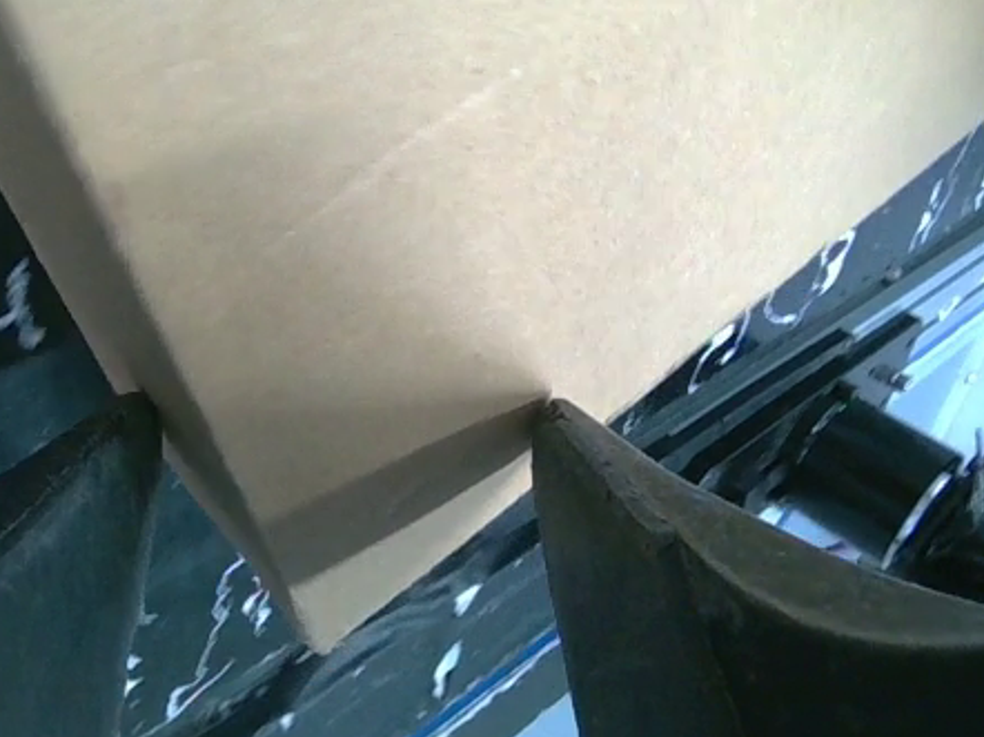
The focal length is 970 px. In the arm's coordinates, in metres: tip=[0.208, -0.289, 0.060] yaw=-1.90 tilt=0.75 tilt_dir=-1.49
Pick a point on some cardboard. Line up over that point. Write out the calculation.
Cardboard: at (444, 54)
Where the gripper would land: (343, 417)
Offset right in the picture ≈ 0.001 m
Offset up in the picture ≈ 0.062 m
Picture right, in the arm's axes = (cos(yaw), sin(yaw)) = (cos(-1.90), sin(-1.90)) = (-0.323, -0.946)
Picture up, in the arm's axes = (-sin(yaw), cos(yaw)) = (0.946, -0.323)
Move = offset right × picture right + offset up × picture up = 0.001 × (-0.323, -0.946) + 0.062 × (0.946, -0.323) = (0.058, -0.021) m
Target = tip + move = (0.208, -0.289) + (0.058, -0.021) = (0.266, -0.310) m
Distance to move = √(0.058² + (-0.021)²) = 0.062 m
Lined up before moving (within 0.02 m)? 0.062 ≥ 0.02, so no
